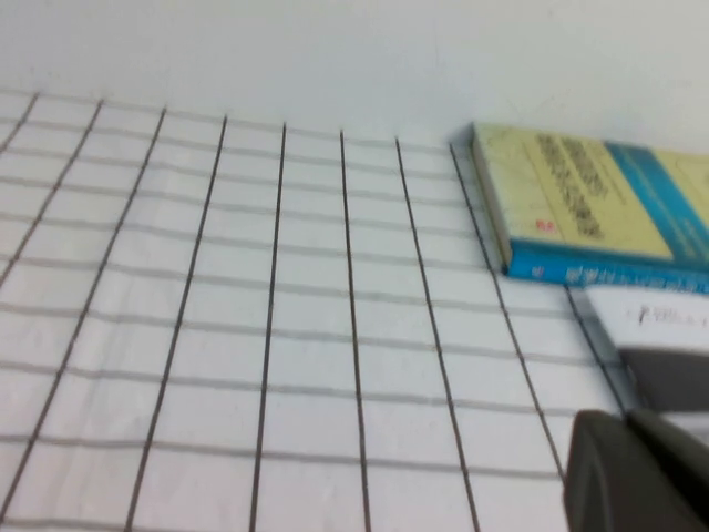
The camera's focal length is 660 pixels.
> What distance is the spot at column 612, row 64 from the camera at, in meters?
around 0.54 meters
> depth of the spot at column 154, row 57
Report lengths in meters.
around 0.50 meters
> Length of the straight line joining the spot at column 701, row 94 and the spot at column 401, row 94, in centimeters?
around 25 centimeters
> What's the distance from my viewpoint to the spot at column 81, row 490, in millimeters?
around 271 millimeters
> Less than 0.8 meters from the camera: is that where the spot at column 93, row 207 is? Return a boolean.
true
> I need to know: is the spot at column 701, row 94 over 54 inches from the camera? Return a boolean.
false
